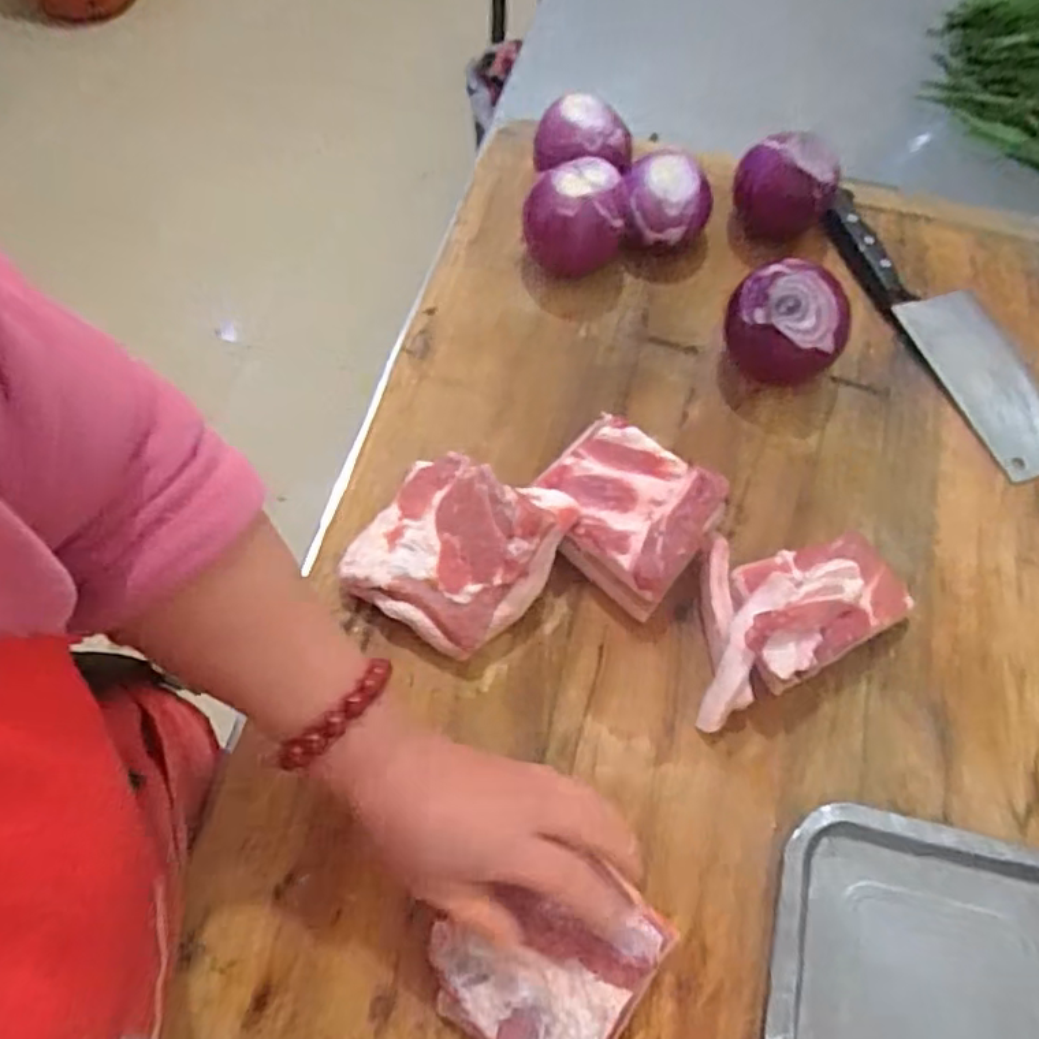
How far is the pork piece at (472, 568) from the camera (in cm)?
52.4
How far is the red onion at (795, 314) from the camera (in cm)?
60.8
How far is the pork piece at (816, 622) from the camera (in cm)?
51.9
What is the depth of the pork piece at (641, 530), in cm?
55.0
